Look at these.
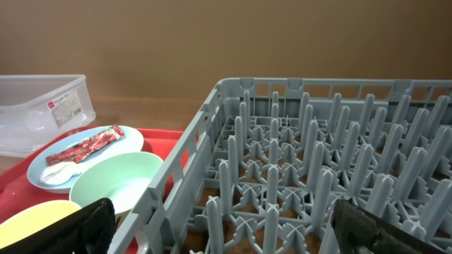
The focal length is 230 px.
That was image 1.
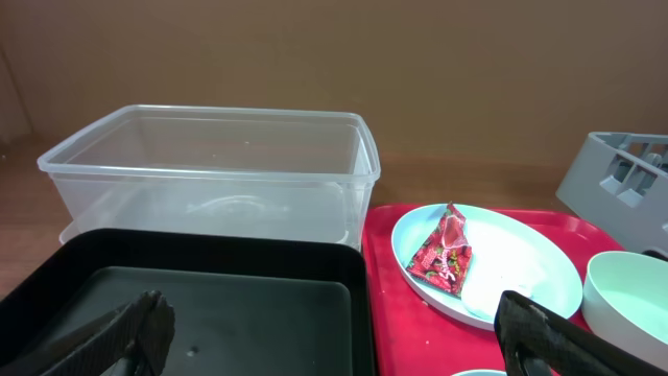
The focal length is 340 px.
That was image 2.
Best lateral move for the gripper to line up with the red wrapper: right.
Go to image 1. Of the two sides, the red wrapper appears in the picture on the left.
